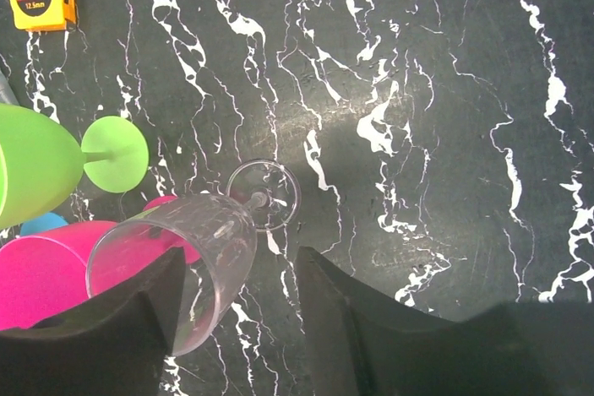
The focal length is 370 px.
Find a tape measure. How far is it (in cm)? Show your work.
Position in the image: (46, 21)
Edge pixels: (13, 15), (76, 15)
Span in the image = 76 - 13 = 63 px
True span ~ 5.8 cm
Distance = focal length * true span / span in the image = 370 * 5.8 / 63 = 34.1 cm
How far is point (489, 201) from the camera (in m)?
0.289
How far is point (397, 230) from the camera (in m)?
0.310
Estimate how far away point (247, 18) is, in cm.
30.7
